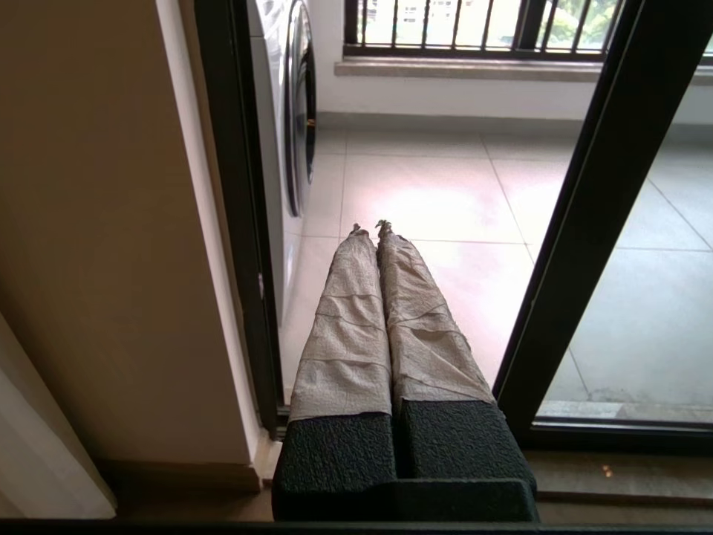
(1) What is the depth value of the spot at pixel (405, 46)? Answer in a sentence.
Solution: Its depth is about 2.498 m.
(2) how far away is the spot at pixel (25, 50) from the camera in this shot
Tell me briefly.
Solution: Close to 0.436 m.
(3) What distance separates the spot at pixel (610, 435) from the camera? Answer in a sentence.
Solution: The depth is 1.069 m.
(4) How far into the scene is the spot at pixel (145, 438), counting from the camera? Tell me briefly.
Solution: Depth: 0.913 m.
(5) Is the distance from the camera to the spot at pixel (114, 470) smaller than the distance from the camera to the spot at pixel (214, 36)?
Solution: No.
